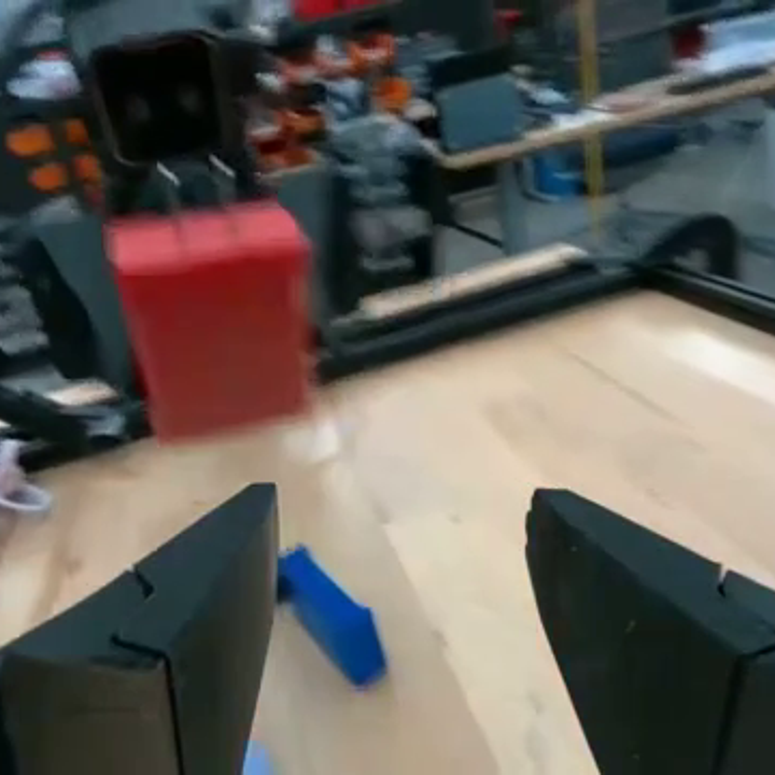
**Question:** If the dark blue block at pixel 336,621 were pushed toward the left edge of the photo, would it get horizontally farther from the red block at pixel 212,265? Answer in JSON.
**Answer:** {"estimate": "no"}

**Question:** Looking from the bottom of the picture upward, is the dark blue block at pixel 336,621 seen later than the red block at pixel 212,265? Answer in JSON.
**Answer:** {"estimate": "no"}

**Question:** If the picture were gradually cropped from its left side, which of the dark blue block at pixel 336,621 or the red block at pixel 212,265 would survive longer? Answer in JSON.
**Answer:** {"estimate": "the dark blue block"}

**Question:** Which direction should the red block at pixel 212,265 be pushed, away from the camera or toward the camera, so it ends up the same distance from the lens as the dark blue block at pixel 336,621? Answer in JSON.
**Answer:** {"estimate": "away from the camera"}

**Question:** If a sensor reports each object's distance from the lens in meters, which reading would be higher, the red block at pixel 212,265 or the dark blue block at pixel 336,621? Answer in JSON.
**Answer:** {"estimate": "the dark blue block"}

